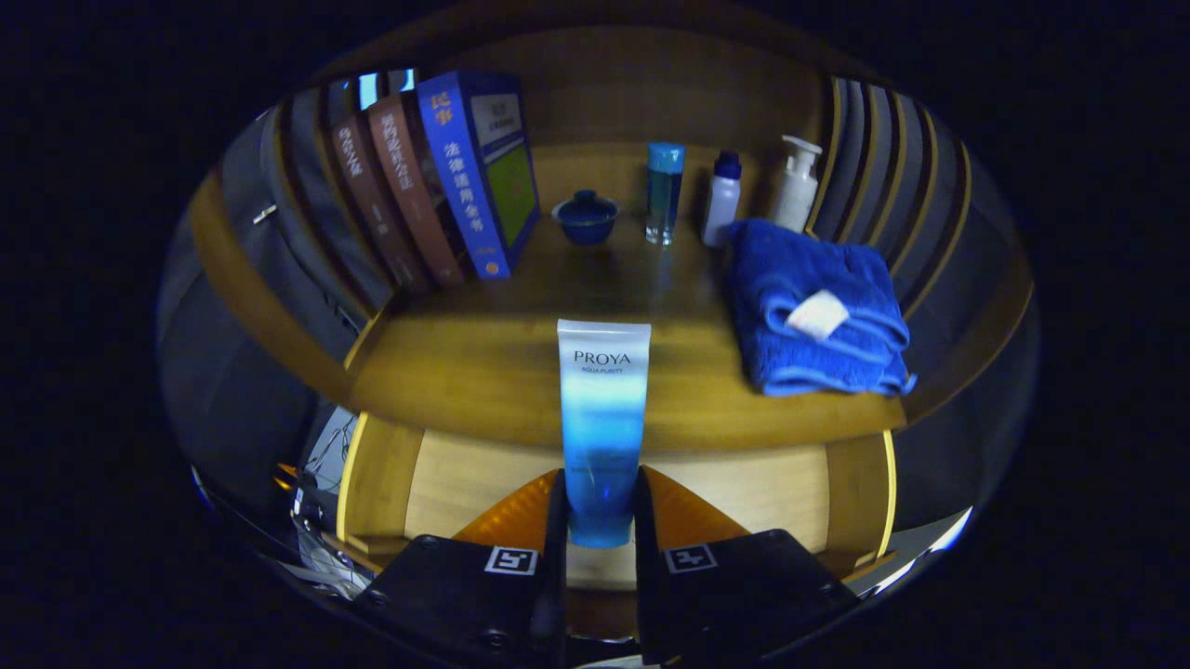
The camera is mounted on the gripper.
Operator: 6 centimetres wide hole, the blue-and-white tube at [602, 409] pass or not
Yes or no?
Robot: yes
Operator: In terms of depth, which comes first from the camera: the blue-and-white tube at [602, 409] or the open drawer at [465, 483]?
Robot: The blue-and-white tube is closer.
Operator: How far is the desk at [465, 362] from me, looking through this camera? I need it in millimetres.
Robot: Looks like 237 millimetres.
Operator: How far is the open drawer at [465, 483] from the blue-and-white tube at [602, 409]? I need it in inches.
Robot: It's about 10.3 inches.
